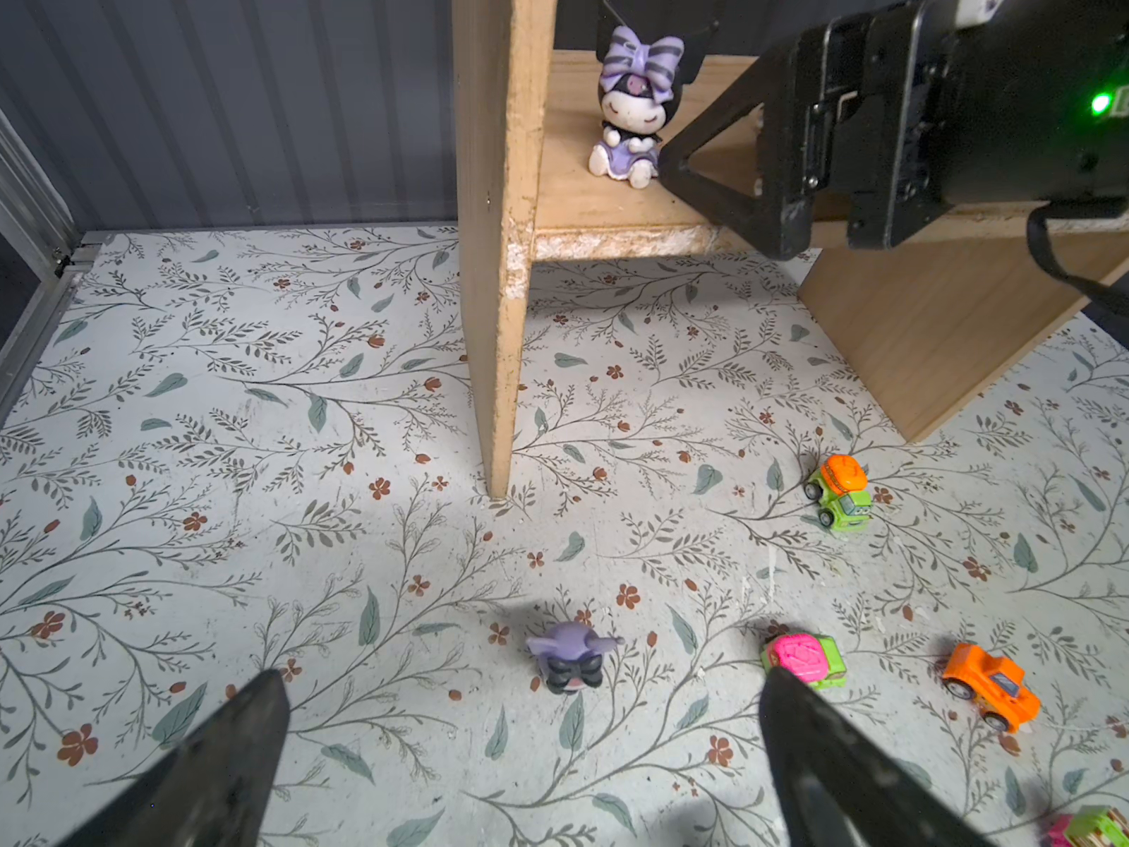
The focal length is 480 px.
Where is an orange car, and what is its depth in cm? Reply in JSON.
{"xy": [981, 677], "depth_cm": 29.9}
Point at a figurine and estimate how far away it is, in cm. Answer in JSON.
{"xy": [571, 648], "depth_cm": 26.2}
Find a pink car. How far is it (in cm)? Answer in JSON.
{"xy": [811, 657], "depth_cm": 28.6}
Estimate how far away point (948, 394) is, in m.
0.395
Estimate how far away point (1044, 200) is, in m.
0.152
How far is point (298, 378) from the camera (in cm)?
41.8
